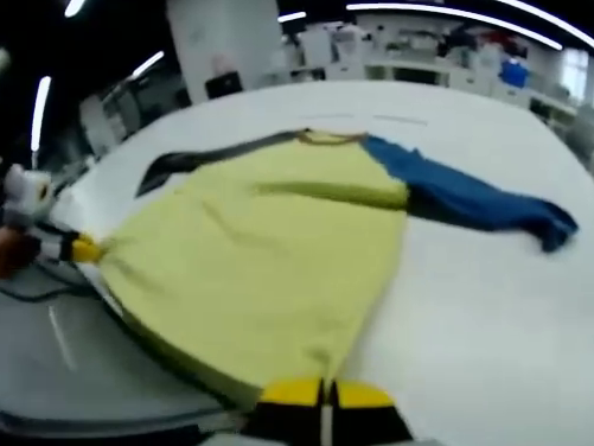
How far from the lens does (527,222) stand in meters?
0.189

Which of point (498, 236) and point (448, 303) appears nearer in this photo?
point (448, 303)

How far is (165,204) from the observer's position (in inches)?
13.54

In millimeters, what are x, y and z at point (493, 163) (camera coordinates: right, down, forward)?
(313, -115, 309)

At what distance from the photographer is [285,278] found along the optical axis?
0.650 ft

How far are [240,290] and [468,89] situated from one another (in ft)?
8.117

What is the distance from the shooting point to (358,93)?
770 mm

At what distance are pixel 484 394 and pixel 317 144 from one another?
413mm

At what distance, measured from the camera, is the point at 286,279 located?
0.646ft

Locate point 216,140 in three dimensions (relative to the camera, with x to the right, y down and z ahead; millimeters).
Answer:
(-208, -217, 599)

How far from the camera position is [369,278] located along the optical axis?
184mm

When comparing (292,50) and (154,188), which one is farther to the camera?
(292,50)

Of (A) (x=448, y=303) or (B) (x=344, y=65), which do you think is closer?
(A) (x=448, y=303)

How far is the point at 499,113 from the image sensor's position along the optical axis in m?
0.550

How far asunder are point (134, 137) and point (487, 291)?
6.438ft

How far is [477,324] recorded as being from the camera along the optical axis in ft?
0.448

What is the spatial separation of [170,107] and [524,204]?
17.803ft
